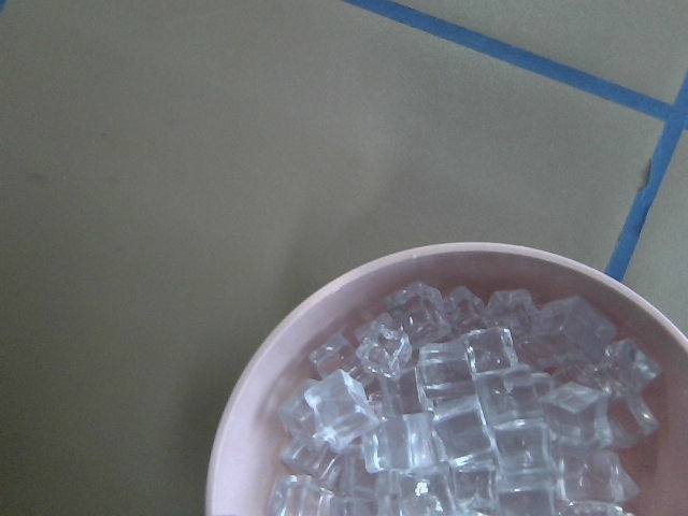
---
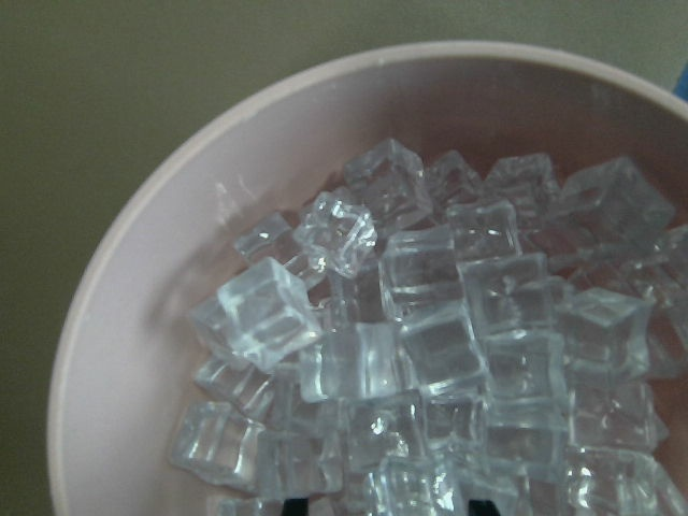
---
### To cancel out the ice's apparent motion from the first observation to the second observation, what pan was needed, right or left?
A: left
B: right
A

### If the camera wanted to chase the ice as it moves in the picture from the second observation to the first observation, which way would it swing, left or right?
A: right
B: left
A

